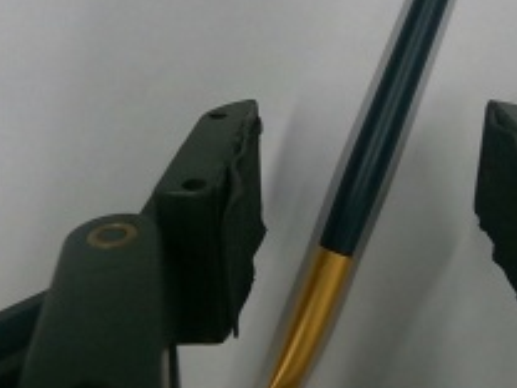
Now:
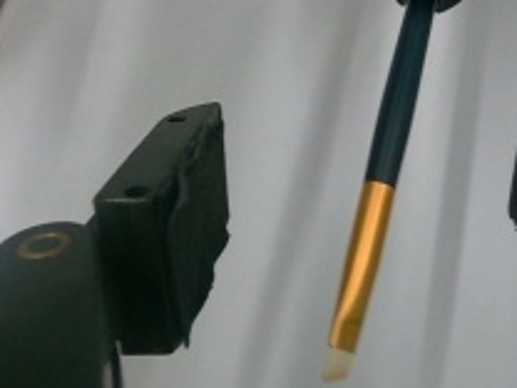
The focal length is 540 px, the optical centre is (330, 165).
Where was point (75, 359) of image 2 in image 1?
on the gripper
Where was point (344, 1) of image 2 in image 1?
out of view
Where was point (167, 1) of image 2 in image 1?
out of view
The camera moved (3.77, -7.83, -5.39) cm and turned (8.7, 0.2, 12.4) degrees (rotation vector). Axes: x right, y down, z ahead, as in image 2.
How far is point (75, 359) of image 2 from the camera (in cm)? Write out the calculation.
Same point in image 1: it moves with the camera, so can't triangulate
Depth by eye: about 5.6 cm
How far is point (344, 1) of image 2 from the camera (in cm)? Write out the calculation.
Same point in image 1: out of view, so can't triangulate
Depth by eye: about 19.6 cm
